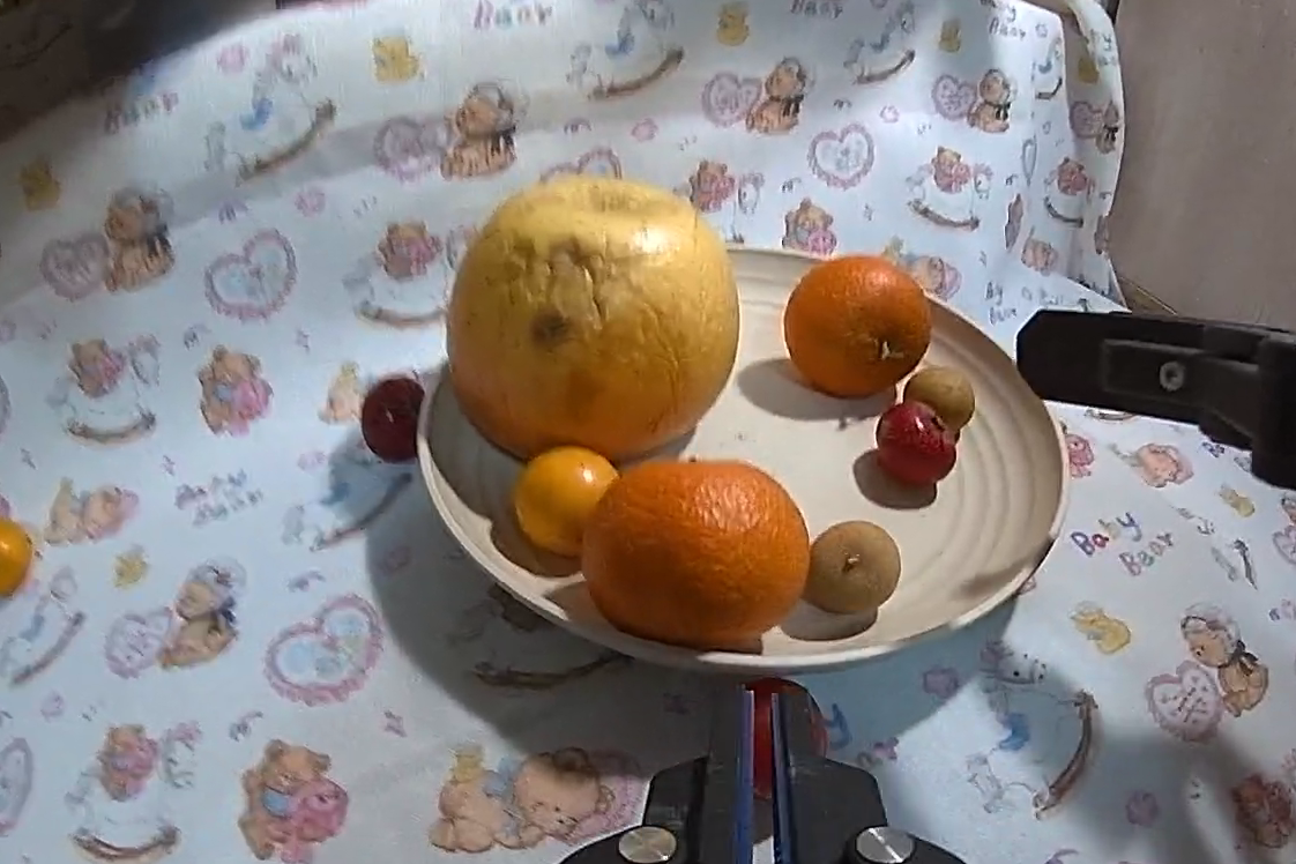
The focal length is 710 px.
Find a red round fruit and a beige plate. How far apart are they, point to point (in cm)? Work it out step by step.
Red round fruit: pixel (916, 446), depth: about 20.4 cm
Beige plate: pixel (974, 545), depth: about 20.0 cm
Offset across the image: about 3.4 cm
Depth offset = 20.4 - 20.0 = 0.4 cm
Straight-line distance = sqrt(offset across the image^2 + depth offset^2) = sqrt(3.4^2 + 0.4^2) = 3.4 cm
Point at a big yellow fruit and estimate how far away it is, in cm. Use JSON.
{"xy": [595, 300], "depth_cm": 16.5}
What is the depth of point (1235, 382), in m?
0.085
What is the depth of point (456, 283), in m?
0.176
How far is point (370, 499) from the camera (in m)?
0.203
